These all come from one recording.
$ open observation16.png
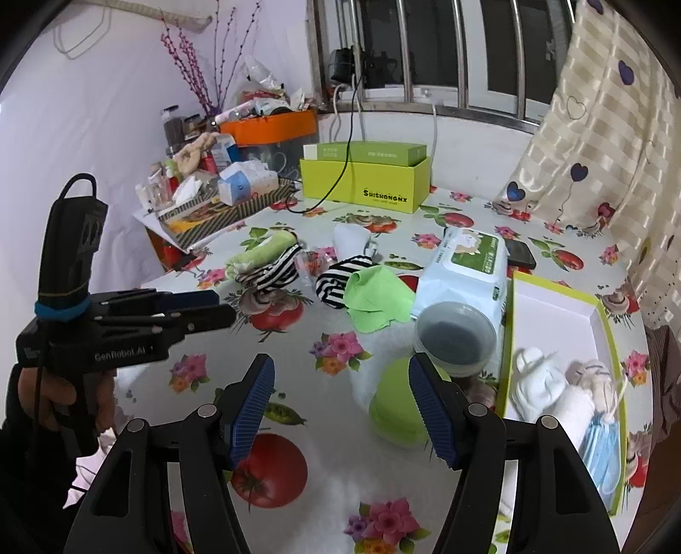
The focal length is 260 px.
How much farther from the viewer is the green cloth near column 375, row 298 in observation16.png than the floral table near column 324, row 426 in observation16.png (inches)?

3.8 in

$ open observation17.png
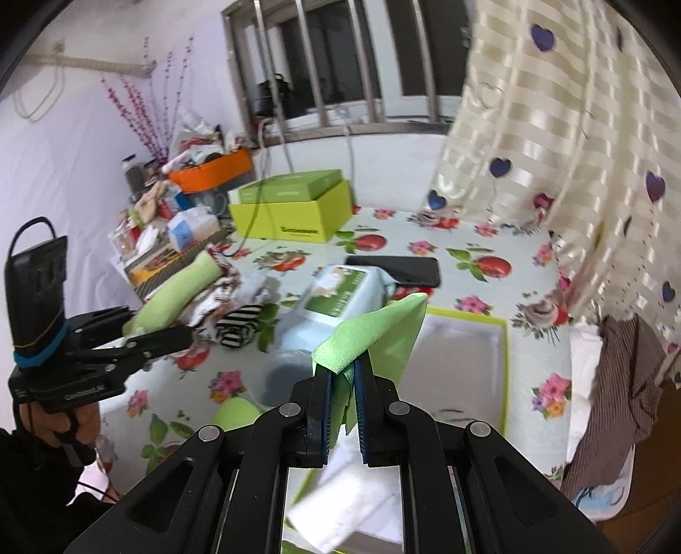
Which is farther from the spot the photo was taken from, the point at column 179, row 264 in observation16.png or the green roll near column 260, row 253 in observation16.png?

the point at column 179, row 264 in observation16.png

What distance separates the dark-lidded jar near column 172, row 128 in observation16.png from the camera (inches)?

30.0 in

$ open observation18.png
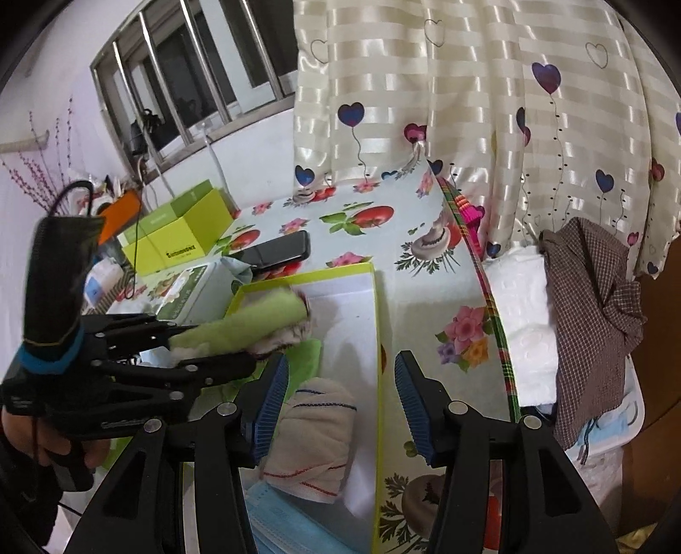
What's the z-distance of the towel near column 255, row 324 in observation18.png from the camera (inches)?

7.5 in

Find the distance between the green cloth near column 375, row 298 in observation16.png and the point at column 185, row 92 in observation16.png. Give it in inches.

46.9 in

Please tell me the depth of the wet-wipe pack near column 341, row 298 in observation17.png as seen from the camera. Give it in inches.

11.8 in

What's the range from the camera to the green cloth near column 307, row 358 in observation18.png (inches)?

8.5 in

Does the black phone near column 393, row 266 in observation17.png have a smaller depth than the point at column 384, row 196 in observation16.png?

yep

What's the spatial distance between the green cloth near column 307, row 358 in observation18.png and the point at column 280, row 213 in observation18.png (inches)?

15.0 in

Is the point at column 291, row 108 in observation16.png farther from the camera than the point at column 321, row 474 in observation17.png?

yep

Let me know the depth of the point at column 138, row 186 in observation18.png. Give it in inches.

22.7 in

